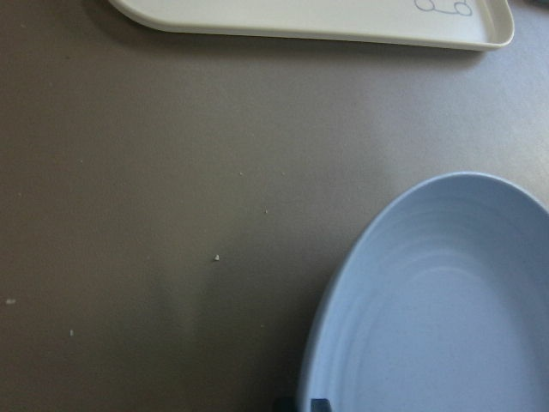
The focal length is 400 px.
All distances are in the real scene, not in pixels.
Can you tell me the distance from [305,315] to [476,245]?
106mm

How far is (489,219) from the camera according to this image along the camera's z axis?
0.22 meters

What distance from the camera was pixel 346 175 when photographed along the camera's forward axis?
230 millimetres

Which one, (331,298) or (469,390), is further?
(469,390)

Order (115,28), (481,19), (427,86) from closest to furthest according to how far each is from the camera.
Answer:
1. (115,28)
2. (427,86)
3. (481,19)

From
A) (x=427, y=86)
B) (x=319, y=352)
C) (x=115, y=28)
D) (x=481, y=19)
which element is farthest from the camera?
(x=481, y=19)

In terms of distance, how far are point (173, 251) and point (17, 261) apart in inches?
2.39

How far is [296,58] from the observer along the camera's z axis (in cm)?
23.7

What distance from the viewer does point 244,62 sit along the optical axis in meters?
0.22

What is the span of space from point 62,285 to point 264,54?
6.27 inches

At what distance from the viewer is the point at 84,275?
165mm

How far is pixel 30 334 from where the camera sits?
0.15 metres

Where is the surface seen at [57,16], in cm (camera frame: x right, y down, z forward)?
(-10.3, -9.1, 18.9)

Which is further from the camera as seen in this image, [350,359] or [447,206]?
[447,206]

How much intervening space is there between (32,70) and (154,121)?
56 millimetres

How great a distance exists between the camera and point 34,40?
0.18 m

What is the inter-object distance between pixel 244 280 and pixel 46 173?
98mm

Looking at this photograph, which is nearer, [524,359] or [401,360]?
[401,360]

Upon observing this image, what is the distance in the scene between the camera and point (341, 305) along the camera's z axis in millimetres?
183

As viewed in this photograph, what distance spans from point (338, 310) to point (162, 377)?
3.18 inches

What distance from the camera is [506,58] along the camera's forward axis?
32.2cm

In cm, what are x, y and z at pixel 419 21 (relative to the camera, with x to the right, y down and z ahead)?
(10.5, -13.5, 28.7)

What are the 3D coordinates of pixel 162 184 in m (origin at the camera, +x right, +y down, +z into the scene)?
(-0.053, -0.011, 0.187)
